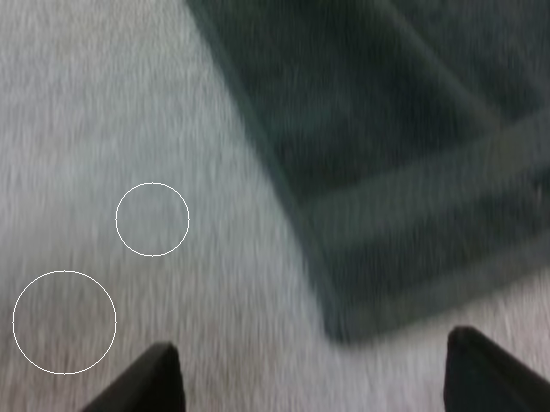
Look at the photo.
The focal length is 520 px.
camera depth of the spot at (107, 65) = 0.256 m
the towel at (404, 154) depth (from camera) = 0.255 m
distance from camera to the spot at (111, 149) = 0.245 m
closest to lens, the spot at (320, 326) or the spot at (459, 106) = The spot at (320, 326)
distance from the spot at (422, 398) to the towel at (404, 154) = 0.112 m
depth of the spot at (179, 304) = 0.227 m
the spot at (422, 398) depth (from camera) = 0.222 m
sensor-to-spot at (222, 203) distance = 0.242 m
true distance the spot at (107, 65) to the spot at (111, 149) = 0.044 m
